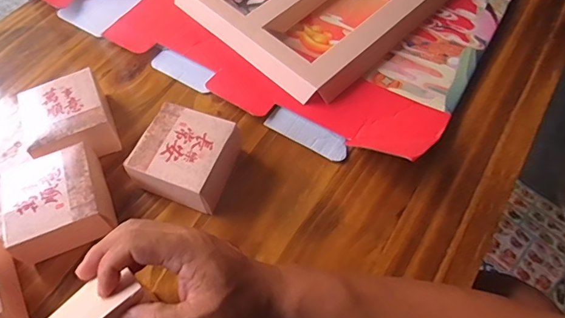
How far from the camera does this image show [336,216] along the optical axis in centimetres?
44.8

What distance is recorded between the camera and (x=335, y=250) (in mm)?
431

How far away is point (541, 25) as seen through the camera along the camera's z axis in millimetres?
582

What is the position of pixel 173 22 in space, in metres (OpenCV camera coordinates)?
(-0.152, -0.189, 0.568)

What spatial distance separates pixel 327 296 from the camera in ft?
1.091

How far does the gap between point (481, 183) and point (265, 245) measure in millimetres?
234

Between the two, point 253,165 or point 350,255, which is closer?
point 350,255

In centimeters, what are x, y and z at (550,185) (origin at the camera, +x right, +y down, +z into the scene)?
(78.3, 7.1, 132.9)

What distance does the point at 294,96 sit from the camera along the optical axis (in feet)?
1.656

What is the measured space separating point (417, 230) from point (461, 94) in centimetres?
17.5

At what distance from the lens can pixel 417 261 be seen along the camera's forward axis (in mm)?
427

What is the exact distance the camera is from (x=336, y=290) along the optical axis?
337mm

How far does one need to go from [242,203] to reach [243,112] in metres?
0.112

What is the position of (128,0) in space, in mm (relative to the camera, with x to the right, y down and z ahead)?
(-230, -235, 602)

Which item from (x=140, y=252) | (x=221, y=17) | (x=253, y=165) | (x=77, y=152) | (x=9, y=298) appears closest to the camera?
(x=140, y=252)

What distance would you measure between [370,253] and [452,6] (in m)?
0.365

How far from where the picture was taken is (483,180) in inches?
18.42

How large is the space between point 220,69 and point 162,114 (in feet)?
0.399

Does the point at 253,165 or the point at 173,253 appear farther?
the point at 253,165

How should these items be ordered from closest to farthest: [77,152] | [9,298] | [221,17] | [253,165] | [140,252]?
[140,252] < [9,298] < [77,152] < [253,165] < [221,17]

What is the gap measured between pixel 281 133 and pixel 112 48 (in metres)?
0.267

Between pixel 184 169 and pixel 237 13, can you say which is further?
pixel 237 13

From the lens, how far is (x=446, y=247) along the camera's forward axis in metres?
0.432
